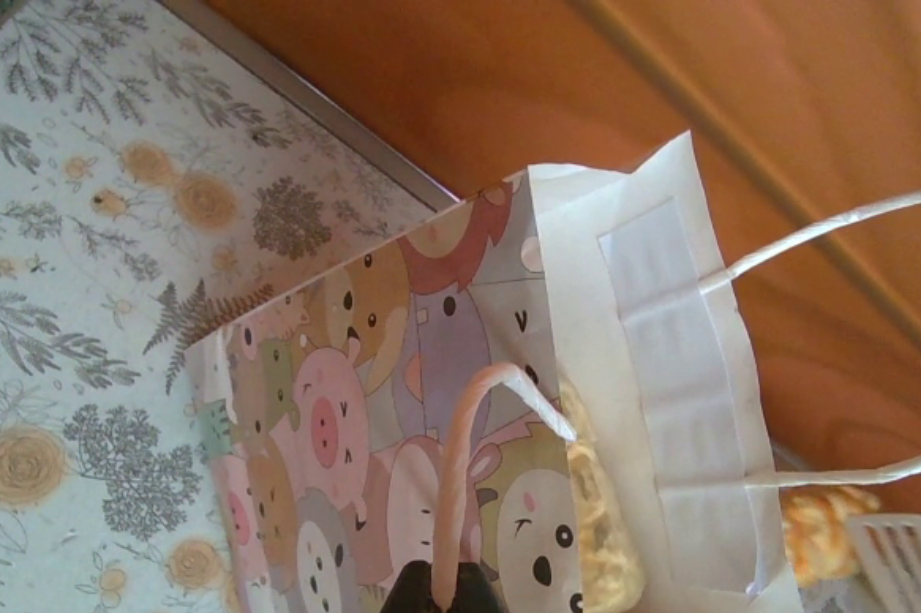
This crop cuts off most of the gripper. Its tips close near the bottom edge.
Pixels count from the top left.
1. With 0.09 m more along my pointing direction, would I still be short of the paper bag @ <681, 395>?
Yes
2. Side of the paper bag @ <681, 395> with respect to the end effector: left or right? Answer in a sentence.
To center on the paper bag @ <681, 395>, the arm must translate right.
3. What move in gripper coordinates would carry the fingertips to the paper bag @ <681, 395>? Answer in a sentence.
Measured from the fingertips in the tool frame, the paper bag @ <681, 395> lies 0.087 m right, 0.031 m down and 0.123 m forward.
